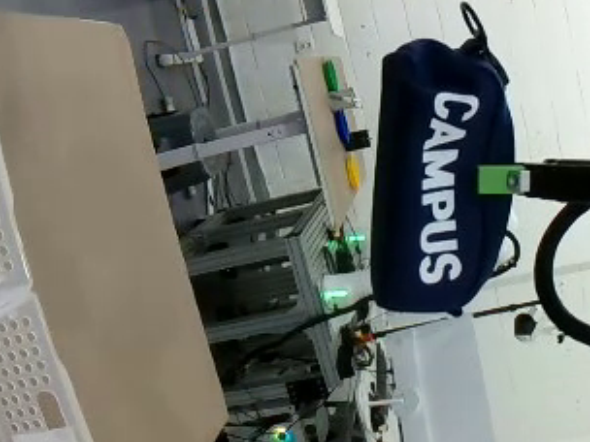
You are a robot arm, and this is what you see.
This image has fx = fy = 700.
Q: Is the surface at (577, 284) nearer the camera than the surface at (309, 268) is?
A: nope
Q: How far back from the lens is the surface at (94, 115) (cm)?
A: I'd say 76cm.
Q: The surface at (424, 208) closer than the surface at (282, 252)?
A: yep
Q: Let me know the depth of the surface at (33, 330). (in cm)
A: Maybe 51cm.
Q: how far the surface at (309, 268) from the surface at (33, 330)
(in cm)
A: Close to 168cm.
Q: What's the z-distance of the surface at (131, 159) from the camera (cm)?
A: 84cm from the camera.
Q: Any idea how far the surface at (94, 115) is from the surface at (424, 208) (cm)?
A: They're about 40cm apart.
